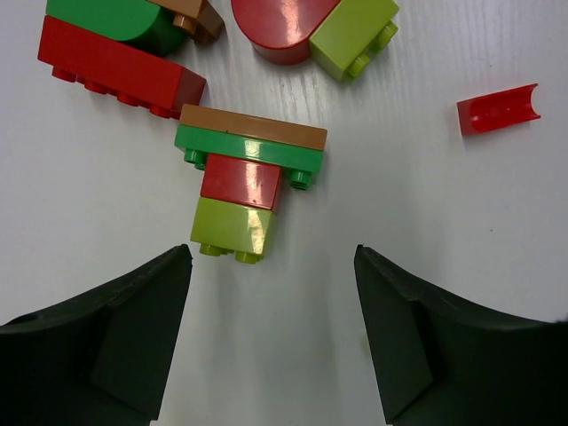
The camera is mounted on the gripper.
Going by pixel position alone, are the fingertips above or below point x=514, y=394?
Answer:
In the photo, the fingertips are above point x=514, y=394.
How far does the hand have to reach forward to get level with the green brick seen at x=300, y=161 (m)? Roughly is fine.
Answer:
I'd say 0.03 metres.
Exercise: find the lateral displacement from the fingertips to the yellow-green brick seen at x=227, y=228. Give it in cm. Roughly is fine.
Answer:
Probably 2 centimetres to the left.
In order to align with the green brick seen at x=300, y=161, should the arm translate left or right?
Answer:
The answer is right.
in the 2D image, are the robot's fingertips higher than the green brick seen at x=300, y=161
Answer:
No.
